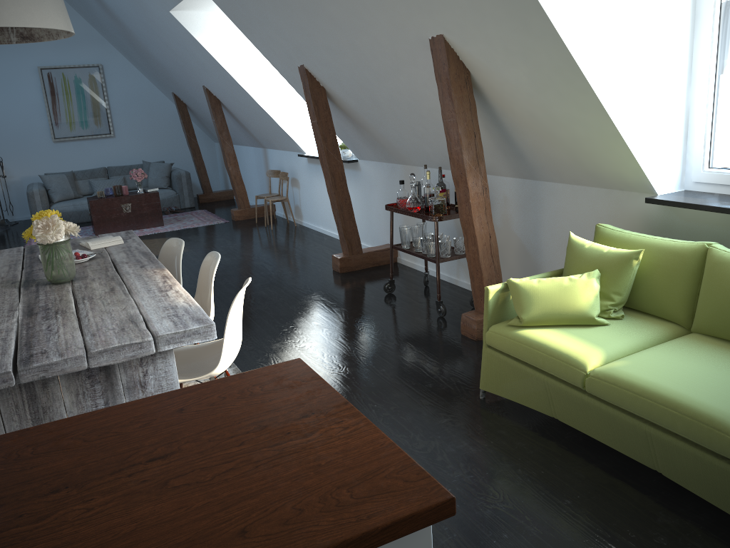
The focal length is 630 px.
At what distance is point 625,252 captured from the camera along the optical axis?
3.01m

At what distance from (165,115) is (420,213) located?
802 cm

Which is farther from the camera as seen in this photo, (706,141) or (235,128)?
(235,128)

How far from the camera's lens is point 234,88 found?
7.52 m

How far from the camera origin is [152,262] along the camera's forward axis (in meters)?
3.45

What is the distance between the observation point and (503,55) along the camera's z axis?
328 cm

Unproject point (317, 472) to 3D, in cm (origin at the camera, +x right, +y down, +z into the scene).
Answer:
(-9, 36, 115)

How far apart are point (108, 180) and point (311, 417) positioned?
997 centimetres

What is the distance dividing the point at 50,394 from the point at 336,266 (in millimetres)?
3720

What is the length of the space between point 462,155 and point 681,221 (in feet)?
4.06

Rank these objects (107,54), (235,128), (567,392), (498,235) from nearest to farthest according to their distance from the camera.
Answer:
(567,392) → (498,235) → (235,128) → (107,54)

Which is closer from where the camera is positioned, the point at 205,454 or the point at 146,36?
the point at 205,454

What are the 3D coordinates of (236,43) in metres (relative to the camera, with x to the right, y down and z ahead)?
(-1.45, -2.59, 7.10)

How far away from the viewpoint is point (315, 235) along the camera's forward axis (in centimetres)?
766

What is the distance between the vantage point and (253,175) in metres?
9.92

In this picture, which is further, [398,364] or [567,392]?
[398,364]

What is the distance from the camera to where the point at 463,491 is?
256cm

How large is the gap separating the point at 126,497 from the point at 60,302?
1954 millimetres

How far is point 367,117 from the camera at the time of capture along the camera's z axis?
5.34 metres

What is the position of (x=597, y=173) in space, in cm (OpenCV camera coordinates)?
(133, -58, 361)

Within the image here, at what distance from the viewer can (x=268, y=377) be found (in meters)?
1.57

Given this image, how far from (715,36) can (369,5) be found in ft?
6.17

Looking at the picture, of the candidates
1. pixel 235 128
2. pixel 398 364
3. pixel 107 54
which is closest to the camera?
pixel 398 364
